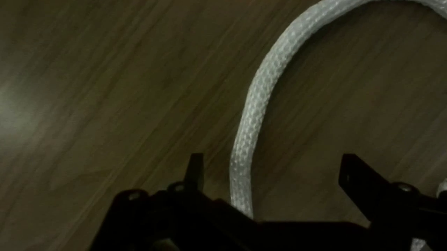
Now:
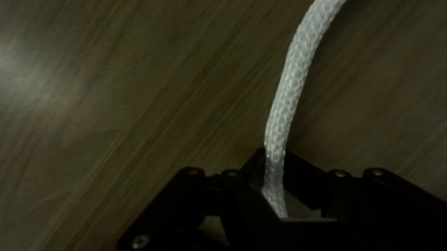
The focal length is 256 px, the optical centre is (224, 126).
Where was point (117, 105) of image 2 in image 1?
[109, 146]
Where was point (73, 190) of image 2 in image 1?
[61, 232]
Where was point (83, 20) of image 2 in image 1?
[78, 67]
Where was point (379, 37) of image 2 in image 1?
[349, 82]
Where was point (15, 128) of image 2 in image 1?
[1, 172]
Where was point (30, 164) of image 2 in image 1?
[15, 208]
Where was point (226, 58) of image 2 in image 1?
[215, 100]
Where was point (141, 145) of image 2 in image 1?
[133, 184]
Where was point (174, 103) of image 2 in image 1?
[166, 143]
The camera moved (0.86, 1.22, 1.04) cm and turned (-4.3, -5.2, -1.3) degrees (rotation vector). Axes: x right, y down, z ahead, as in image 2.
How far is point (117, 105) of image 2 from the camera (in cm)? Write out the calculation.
Match in image 1: (109, 146)
Lens distortion: small
Without the rotation = (109, 146) rotated by (4.3, 5.2, 1.3) degrees = (136, 124)
Disparity in x = 136 - 117 = 19 px
Pixels from centre = 136 - 224 = -88 px
Depth = (focal length * move right - pixels from centre * move ahead) / disparity = (256 * 0.86 - (-88) * 1.04) / 19 = (220.16 - (-91.52)) / 19 = 311.68 / 19 = 16.4 cm
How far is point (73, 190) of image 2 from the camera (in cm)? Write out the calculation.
Match in image 1: (61, 232)
Lens distortion: small
Without the rotation = (61, 232) rotated by (4.3, 5.2, 1.3) degrees = (94, 202)
Disparity in x = 94 - 73 = 21 px
Pixels from centre = 94 - 224 = -130 px
Depth = (focal length * move right - pixels from centre * move ahead) / disparity = (256 * 0.86 - (-130) * 1.04) / 21 = (220.16 - (-135.2)) / 21 = 355.36 / 21 = 16.9 cm
